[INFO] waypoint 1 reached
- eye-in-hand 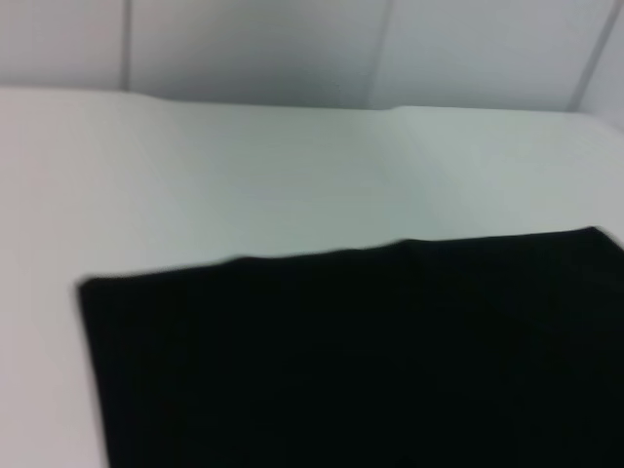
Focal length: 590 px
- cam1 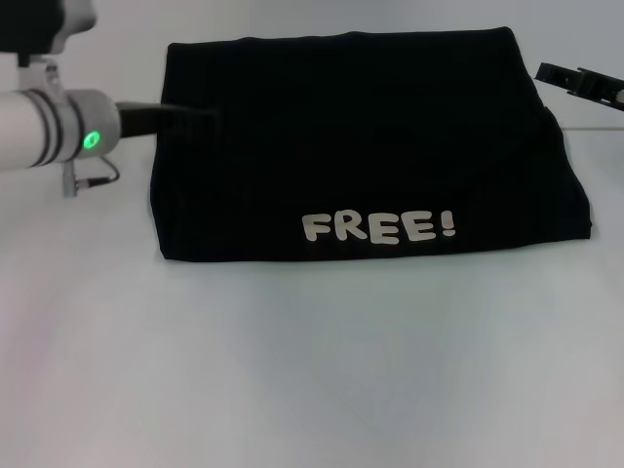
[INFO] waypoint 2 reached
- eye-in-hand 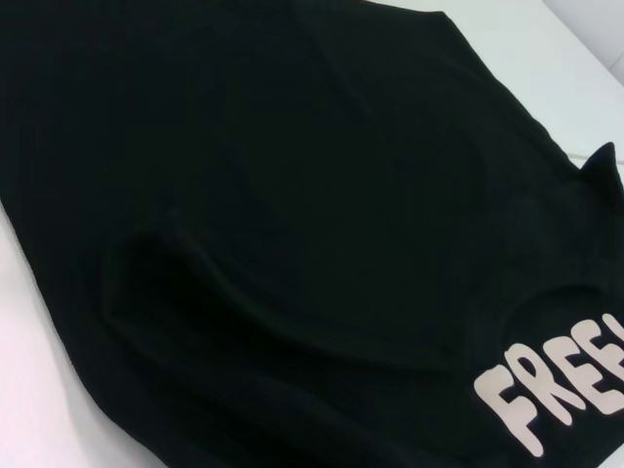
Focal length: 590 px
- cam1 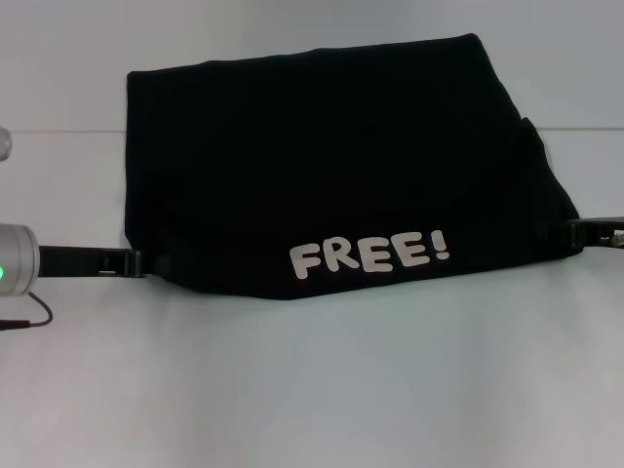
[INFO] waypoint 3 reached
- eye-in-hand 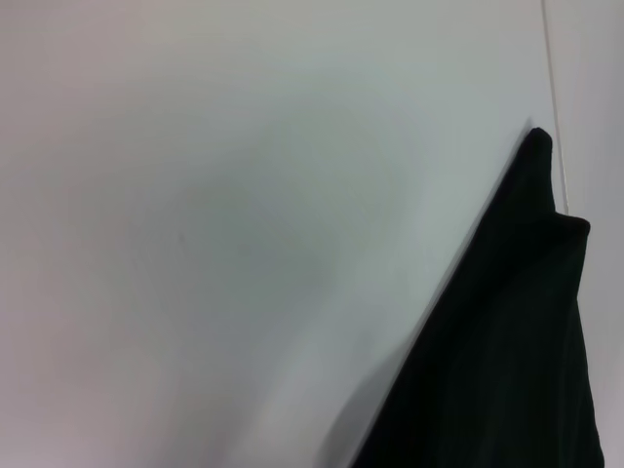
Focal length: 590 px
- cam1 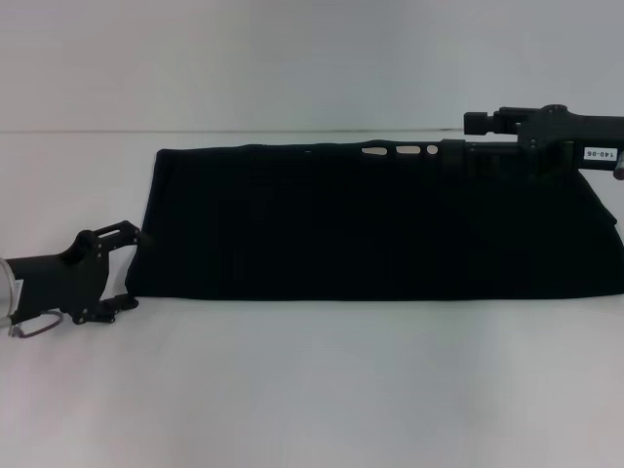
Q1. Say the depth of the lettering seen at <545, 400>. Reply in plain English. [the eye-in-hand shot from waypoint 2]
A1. The camera is separated from the lettering seen at <545, 400> by 32.5 centimeters.

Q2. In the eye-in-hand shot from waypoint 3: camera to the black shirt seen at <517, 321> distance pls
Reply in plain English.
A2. The camera sees the black shirt seen at <517, 321> at a depth of 25.8 centimeters.

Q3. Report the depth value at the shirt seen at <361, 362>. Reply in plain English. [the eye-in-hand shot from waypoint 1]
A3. The shirt seen at <361, 362> sits 40.0 centimeters from the camera.

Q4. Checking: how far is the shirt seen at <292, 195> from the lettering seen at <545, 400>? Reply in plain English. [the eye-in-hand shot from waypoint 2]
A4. The distance separating the shirt seen at <292, 195> and the lettering seen at <545, 400> is roughly 17.8 centimeters.

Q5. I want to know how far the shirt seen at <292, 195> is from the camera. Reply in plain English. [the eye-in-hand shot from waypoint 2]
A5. Seen from the camera, the shirt seen at <292, 195> lies at a depth of 34.0 centimeters.

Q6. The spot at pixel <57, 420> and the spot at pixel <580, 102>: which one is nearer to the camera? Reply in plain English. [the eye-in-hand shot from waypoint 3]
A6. The nearer to the camera, of the spot at pixel <57, 420> and the spot at pixel <580, 102>, is the spot at pixel <57, 420>.

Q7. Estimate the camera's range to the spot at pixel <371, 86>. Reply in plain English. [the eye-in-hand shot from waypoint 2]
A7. Along the camera's viewing axis, the spot at pixel <371, 86> is 47.7 centimeters out.

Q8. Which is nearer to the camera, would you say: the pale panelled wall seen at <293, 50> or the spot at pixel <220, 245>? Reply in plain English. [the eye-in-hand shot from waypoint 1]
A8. When the pale panelled wall seen at <293, 50> and the spot at pixel <220, 245> are compared by distance to the camera, the closer is the spot at pixel <220, 245>.

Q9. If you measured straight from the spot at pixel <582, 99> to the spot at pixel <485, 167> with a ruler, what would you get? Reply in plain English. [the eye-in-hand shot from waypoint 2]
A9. The vector from the spot at pixel <582, 99> to the spot at pixel <485, 167> has a length of 35.2 centimeters.

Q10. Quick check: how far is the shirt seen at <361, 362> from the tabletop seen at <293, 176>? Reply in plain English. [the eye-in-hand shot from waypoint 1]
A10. The tabletop seen at <293, 176> lies at a distance from the shirt seen at <361, 362> of about 27.8 centimeters.

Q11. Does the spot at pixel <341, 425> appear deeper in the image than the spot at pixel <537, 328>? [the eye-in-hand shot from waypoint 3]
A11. No

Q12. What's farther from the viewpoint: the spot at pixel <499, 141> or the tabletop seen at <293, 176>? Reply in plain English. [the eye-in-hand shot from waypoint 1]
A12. Between the spot at pixel <499, 141> and the tabletop seen at <293, 176>, the greater distance from the camera belongs to the spot at pixel <499, 141>.

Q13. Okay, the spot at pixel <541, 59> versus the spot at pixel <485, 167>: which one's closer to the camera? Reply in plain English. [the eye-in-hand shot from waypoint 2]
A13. Checking the spot at pixel <541, 59> against the spot at pixel <485, 167>, the one with less depth is the spot at pixel <485, 167>.

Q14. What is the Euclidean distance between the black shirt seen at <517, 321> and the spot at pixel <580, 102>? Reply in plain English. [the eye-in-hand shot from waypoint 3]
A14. The 3D distance between the black shirt seen at <517, 321> and the spot at pixel <580, 102> comes to 18.9 centimeters.

